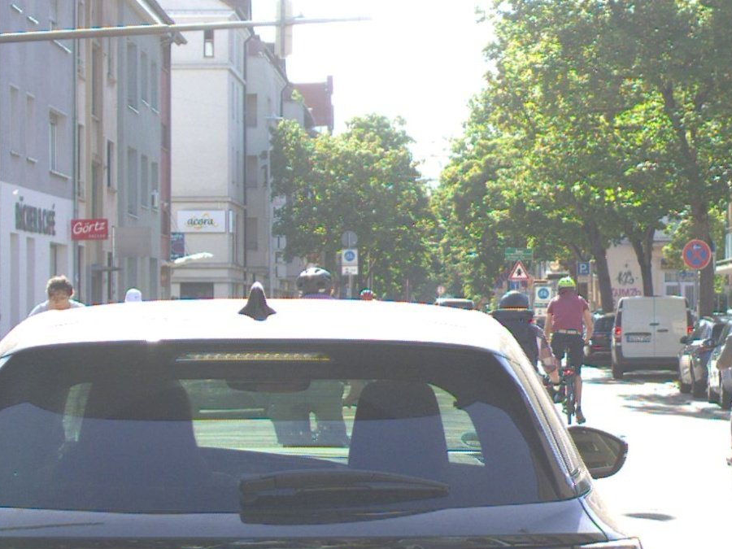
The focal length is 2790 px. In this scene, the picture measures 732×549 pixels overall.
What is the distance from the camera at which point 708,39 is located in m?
52.4

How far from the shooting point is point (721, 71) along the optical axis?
5212 cm

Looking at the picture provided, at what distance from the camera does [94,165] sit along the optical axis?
206 feet

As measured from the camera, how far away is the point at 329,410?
570cm

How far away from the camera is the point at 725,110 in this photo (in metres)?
55.1

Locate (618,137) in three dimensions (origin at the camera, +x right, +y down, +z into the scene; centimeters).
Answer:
(544, -294, 5991)

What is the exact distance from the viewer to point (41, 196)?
54488 millimetres

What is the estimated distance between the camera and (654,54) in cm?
5314

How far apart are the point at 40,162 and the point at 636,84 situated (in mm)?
11728

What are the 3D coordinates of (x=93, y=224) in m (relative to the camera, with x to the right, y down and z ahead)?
(-6.03, -1.09, 61.92)

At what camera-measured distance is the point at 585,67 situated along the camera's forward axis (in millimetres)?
55075

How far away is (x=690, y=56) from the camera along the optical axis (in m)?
53.1

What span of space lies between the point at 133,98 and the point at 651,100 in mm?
17962

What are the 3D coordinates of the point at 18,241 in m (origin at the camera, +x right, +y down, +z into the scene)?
(-6.42, -0.60, 51.75)

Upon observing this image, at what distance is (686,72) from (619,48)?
249 cm
